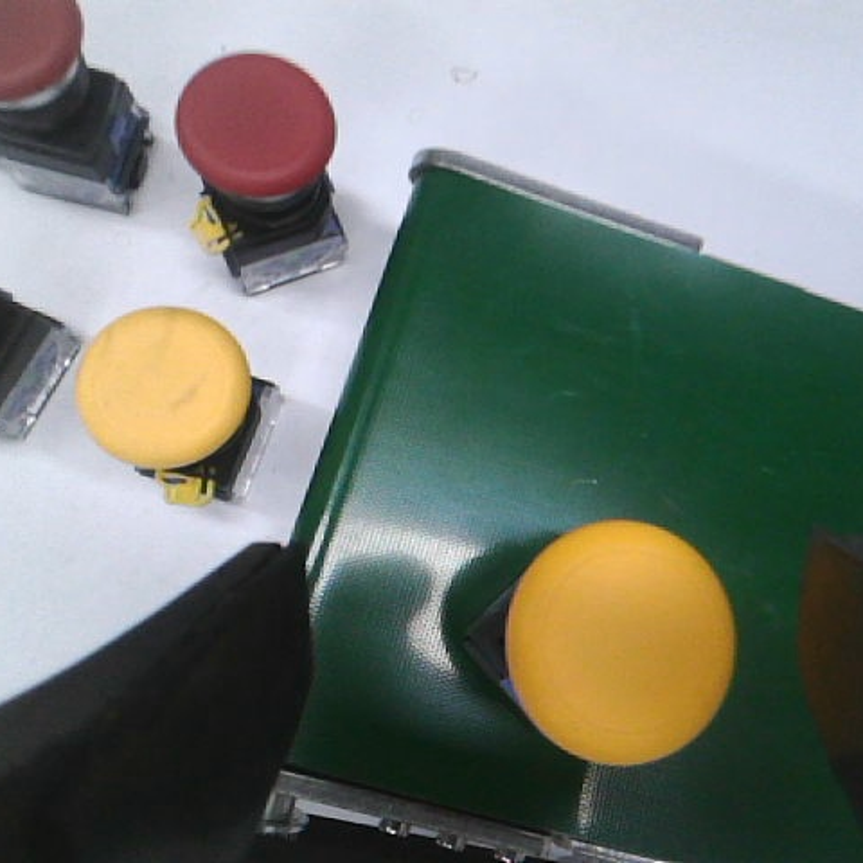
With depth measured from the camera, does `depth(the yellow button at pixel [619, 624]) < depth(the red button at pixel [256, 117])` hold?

Yes.

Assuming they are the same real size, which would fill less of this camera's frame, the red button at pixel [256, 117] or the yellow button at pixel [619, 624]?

The red button.

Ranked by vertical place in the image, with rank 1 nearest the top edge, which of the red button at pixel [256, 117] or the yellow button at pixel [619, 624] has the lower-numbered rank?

The red button.

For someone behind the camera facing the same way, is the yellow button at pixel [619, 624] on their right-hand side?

Yes.

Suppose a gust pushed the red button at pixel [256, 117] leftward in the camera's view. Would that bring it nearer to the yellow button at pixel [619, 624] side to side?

No.

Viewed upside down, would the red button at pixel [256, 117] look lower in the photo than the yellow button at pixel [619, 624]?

Yes.

